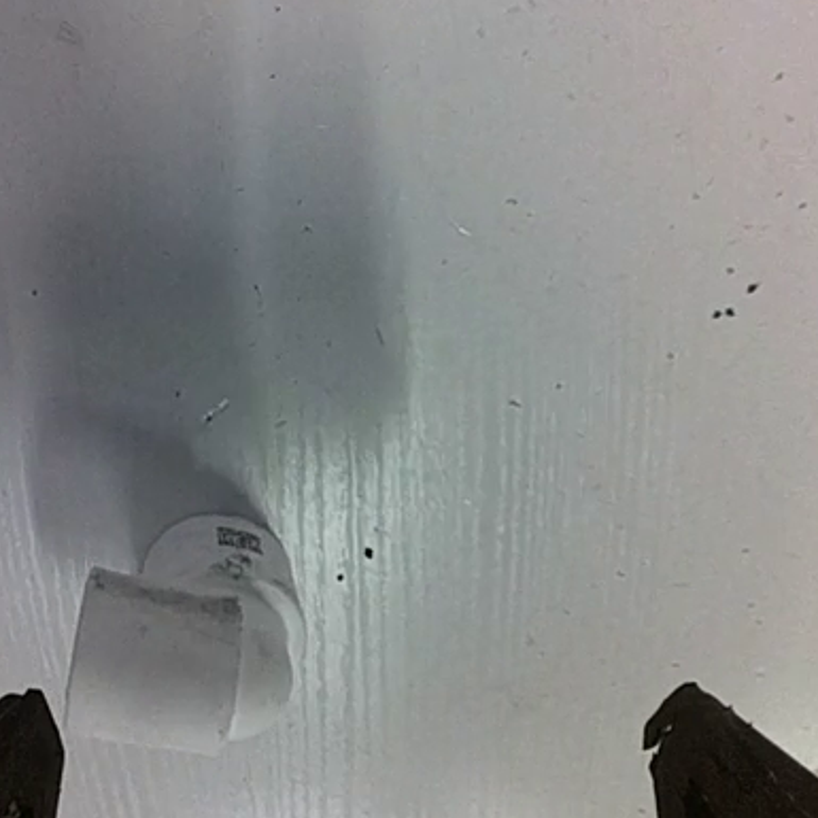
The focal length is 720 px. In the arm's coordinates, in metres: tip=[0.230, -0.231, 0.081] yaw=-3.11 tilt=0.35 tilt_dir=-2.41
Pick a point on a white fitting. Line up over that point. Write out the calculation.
White fitting: at (185, 657)
Going straight down, the gripper lands at: (275, 513)
Offset right in the image ≈ -0.025 m
Offset up in the image ≈ -0.004 m
Image right, in the arm's axes = (cos(yaw), sin(yaw)) = (cos(-3.11), sin(-3.11)) = (-1.000, -0.032)
Image up, in the arm's axes = (-sin(yaw), cos(yaw)) = (0.032, -1.000)
Move = offset right · image right + offset up · image up = -0.025 · (-1.000, -0.032) + (-0.004) · (0.032, -1.000) = (0.025, 0.005) m
New position = tip + move = (0.230, -0.231) + (0.025, 0.005) = (0.255, -0.226) m
Length of the move = √(0.025² + 0.005²) = 0.025 m
Lined up to begin with (within 0.02 m)? 0.025 ≥ 0.02, so no
